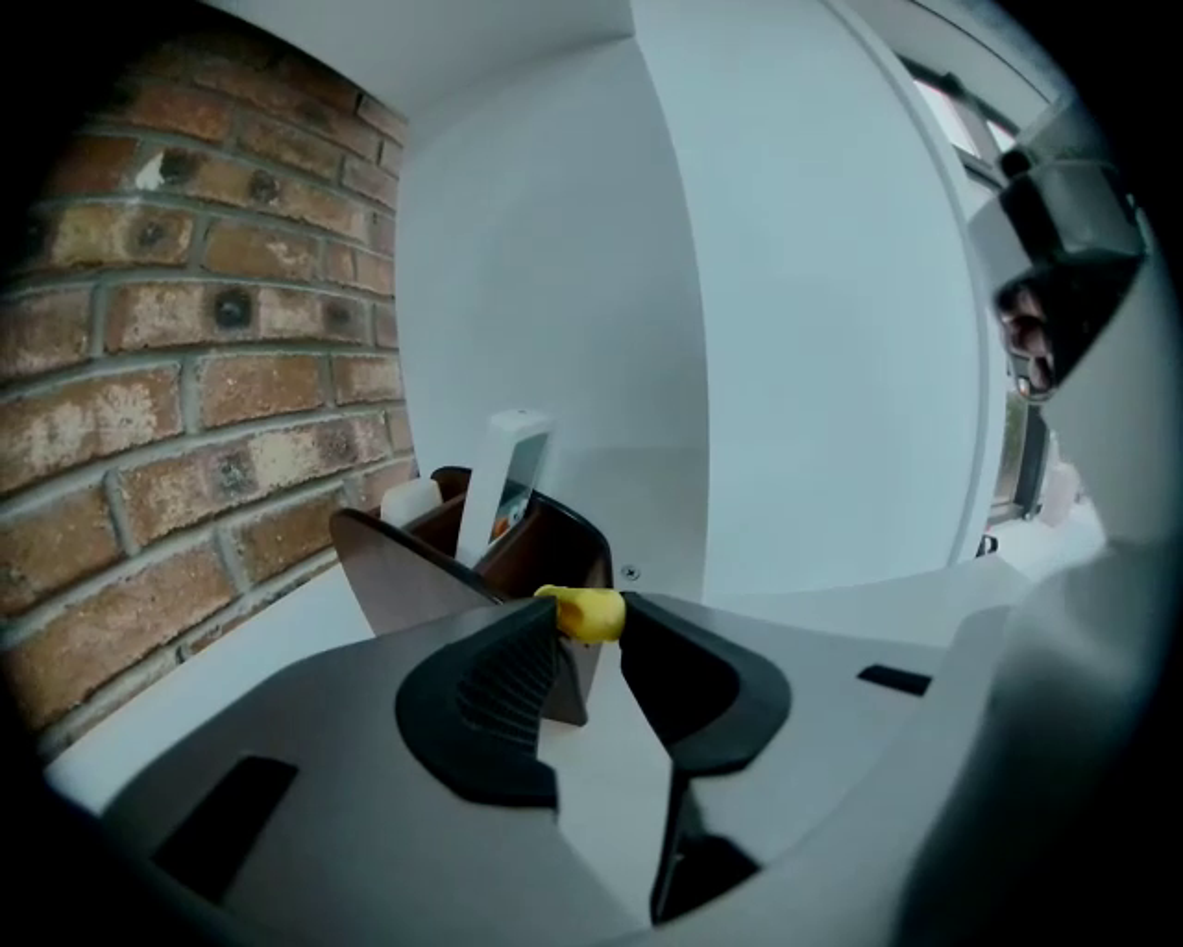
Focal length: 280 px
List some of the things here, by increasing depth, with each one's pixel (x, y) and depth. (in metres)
brown wooden organizer: [411, 576], 0.118 m
white rectangular device: [511, 457], 0.131 m

